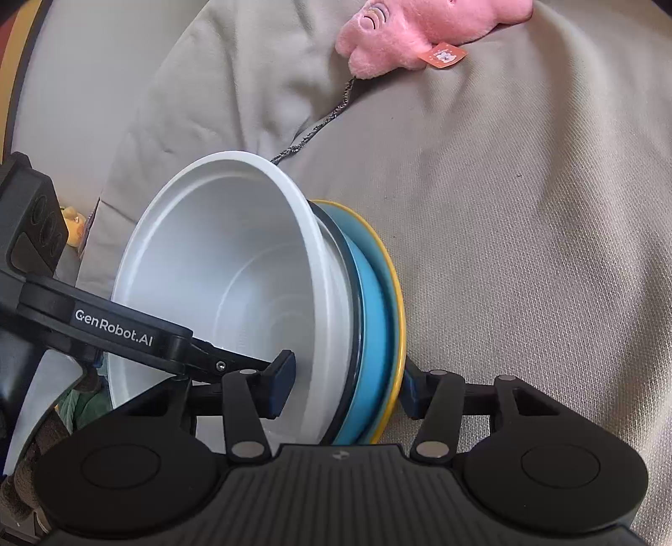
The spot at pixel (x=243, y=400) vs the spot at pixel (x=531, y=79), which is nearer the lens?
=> The spot at pixel (x=243, y=400).
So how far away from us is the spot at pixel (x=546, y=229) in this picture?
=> Around 13.2 cm.
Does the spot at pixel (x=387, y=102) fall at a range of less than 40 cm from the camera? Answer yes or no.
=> Yes.
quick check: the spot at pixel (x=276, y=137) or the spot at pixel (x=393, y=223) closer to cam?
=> The spot at pixel (x=393, y=223).
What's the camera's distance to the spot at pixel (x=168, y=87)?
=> Around 37.8 cm.
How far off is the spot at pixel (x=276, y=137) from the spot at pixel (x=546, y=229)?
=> Around 42.2 cm.
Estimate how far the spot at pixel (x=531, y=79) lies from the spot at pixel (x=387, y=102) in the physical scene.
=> Around 17.1 cm.
